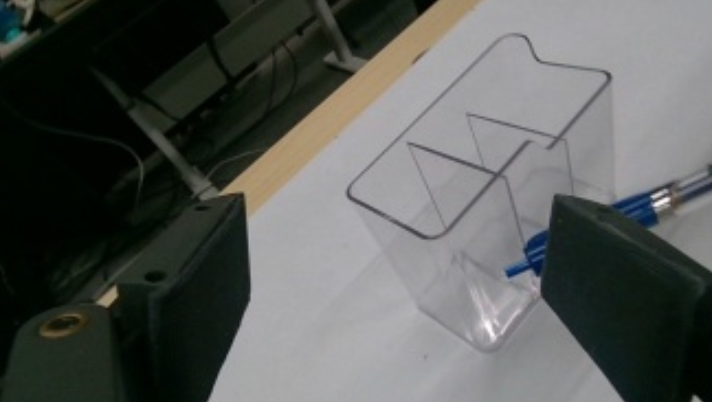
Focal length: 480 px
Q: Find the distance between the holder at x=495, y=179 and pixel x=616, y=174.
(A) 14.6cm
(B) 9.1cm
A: (A) 14.6cm
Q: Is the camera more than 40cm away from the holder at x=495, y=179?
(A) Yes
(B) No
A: (B) No
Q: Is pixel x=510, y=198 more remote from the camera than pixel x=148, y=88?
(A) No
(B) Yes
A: (A) No
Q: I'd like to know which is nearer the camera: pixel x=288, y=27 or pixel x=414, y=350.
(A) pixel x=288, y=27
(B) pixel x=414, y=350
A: (B) pixel x=414, y=350
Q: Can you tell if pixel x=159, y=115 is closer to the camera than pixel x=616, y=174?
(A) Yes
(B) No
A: (B) No
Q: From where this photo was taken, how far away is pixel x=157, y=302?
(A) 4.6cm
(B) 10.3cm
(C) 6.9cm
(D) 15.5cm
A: (C) 6.9cm
